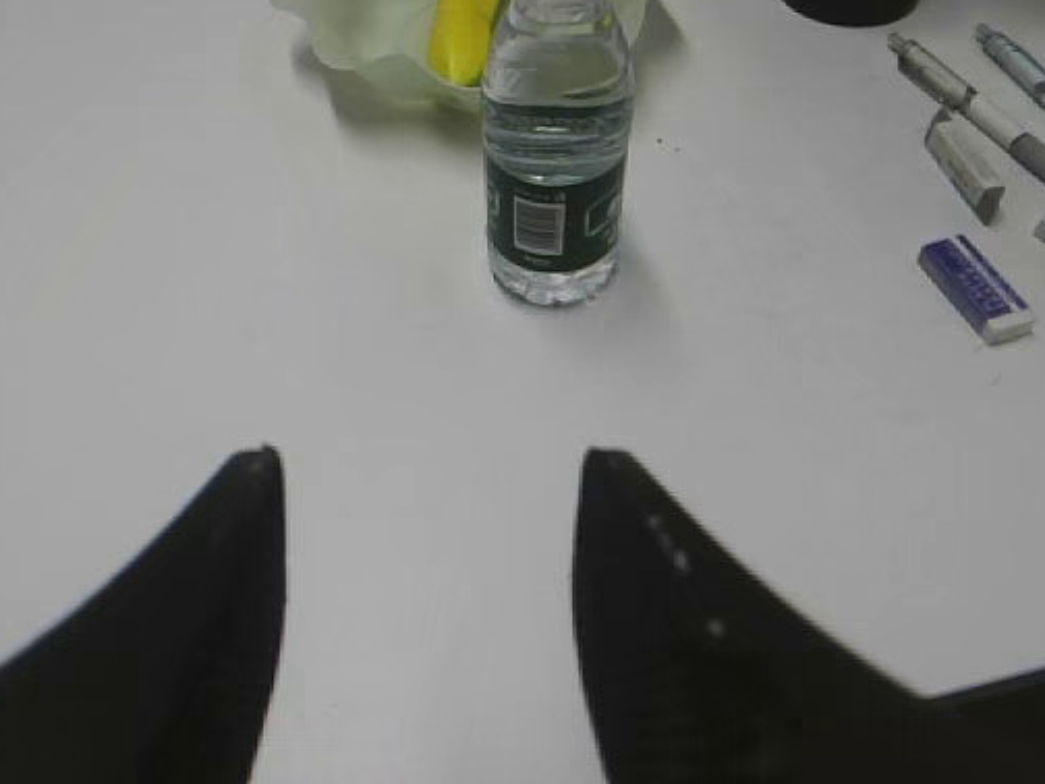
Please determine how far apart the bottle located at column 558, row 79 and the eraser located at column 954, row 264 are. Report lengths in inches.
8.0

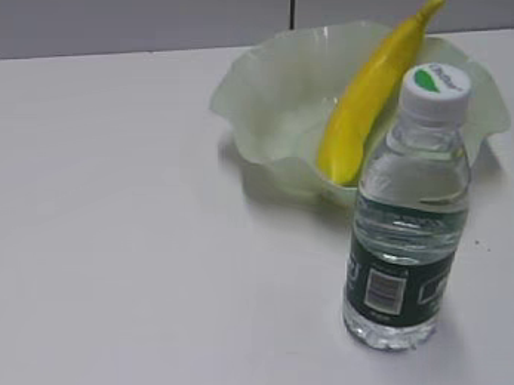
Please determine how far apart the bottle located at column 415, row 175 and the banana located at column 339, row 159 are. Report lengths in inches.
6.8

